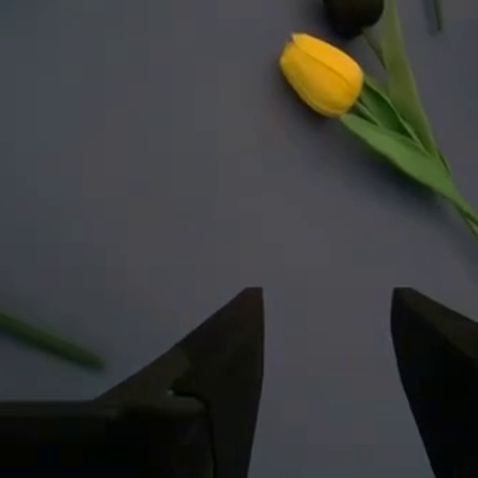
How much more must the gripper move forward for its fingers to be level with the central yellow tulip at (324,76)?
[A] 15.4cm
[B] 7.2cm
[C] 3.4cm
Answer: [A] 15.4cm
